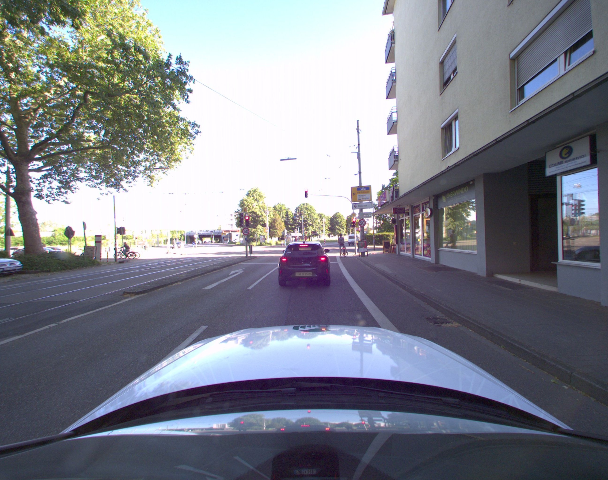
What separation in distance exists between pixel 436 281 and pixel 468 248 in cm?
360

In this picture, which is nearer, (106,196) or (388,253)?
(388,253)

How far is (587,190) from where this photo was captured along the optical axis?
14.3ft

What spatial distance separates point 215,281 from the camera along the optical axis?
27.0ft

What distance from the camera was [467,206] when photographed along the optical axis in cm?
913

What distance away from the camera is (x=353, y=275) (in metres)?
9.25

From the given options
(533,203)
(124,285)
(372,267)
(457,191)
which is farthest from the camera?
(372,267)

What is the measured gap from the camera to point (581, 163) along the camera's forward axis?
4292 millimetres

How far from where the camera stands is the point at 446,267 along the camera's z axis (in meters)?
9.10

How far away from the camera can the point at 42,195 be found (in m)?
17.5

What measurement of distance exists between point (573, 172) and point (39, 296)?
13.5 m

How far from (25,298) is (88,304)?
281 centimetres

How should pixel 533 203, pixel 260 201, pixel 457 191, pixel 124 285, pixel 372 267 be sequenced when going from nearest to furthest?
1. pixel 533 203
2. pixel 124 285
3. pixel 457 191
4. pixel 372 267
5. pixel 260 201

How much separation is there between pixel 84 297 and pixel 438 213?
13193 millimetres

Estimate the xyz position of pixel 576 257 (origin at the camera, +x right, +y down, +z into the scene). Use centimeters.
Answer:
(561, 39, 475)

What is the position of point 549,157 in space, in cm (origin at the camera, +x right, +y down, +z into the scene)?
(521, -174, 493)

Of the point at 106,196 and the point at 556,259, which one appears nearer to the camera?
the point at 556,259

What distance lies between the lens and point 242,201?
57.8 m

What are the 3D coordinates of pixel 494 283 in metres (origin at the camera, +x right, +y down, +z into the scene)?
(4.99, 1.19, 6.11)

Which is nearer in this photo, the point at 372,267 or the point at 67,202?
the point at 372,267

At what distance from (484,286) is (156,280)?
10.0 meters

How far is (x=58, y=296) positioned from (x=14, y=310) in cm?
144

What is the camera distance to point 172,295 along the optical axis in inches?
248
